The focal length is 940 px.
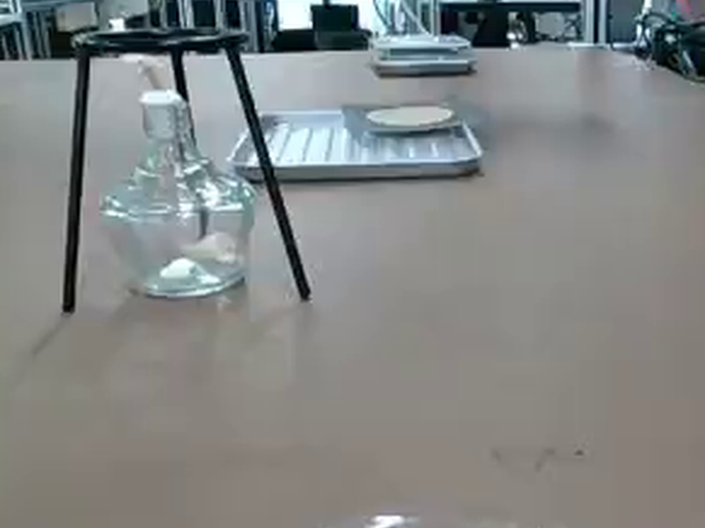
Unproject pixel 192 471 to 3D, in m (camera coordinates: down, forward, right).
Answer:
(0.070, 0.322, -0.053)

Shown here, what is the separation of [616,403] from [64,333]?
257mm

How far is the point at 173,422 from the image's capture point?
0.360 m

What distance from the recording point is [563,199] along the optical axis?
65.1 centimetres

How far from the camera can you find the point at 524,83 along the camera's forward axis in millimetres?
1249

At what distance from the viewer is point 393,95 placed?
1170 millimetres

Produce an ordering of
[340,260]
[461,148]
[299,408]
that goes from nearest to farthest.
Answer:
[299,408] → [340,260] → [461,148]

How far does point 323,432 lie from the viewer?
342 millimetres

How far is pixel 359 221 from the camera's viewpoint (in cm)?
62.3

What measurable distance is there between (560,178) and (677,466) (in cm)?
44.1

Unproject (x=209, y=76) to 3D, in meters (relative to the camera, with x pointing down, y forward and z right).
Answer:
(-0.256, 1.376, -0.191)

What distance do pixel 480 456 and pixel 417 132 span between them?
58.7 cm

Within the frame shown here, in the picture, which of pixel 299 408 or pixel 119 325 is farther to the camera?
pixel 119 325

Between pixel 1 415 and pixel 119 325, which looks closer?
pixel 1 415

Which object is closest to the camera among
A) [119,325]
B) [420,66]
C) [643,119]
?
[119,325]

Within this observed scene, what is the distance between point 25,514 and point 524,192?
0.456m

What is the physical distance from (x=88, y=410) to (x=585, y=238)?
31.5cm

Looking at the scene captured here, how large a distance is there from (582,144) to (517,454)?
0.571 m

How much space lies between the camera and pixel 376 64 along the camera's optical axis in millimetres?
1388

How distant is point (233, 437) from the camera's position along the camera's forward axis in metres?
0.345

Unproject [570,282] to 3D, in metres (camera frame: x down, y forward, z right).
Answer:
(0.009, 0.486, 0.115)

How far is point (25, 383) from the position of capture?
40.3 cm

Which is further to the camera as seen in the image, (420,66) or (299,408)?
(420,66)
